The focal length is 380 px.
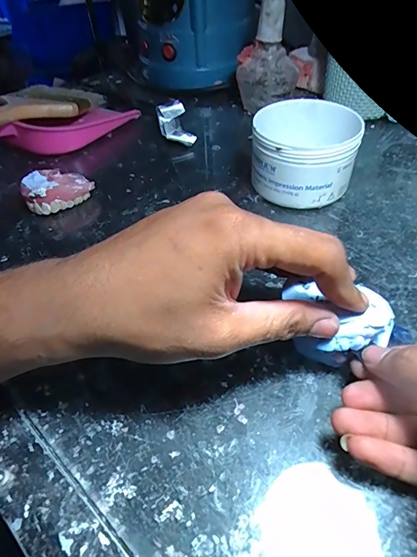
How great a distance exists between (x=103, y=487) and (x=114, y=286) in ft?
0.35

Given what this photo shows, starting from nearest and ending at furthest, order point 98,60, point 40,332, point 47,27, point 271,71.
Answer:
point 40,332 → point 271,71 → point 98,60 → point 47,27

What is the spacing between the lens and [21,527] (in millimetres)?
179

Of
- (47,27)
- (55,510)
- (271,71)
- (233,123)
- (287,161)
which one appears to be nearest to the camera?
(55,510)

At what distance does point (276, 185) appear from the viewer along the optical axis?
0.32 metres

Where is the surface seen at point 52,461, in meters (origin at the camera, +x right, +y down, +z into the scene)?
(-0.082, 0.096, 0.200)

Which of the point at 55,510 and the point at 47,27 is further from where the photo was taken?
the point at 47,27

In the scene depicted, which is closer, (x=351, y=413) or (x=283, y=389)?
(x=351, y=413)

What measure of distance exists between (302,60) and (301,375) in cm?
44.7

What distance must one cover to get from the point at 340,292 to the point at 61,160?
1.146 ft

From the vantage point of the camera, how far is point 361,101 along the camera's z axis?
0.44m

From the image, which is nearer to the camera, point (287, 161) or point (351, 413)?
point (351, 413)

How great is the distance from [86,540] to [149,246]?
139mm

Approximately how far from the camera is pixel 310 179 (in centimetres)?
31.1

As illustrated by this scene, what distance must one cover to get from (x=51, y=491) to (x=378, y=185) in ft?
1.15

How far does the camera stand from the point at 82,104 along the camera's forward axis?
453 mm

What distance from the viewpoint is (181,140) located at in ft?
1.34

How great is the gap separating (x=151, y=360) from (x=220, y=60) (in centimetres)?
46.1

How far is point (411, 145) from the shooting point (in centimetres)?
41.1

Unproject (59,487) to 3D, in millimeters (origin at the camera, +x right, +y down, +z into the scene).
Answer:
(-75, 105, 191)

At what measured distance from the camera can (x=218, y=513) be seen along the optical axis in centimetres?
17.8

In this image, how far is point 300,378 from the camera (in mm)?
223

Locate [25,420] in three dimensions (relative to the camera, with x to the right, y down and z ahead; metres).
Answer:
(-0.104, 0.080, 0.215)
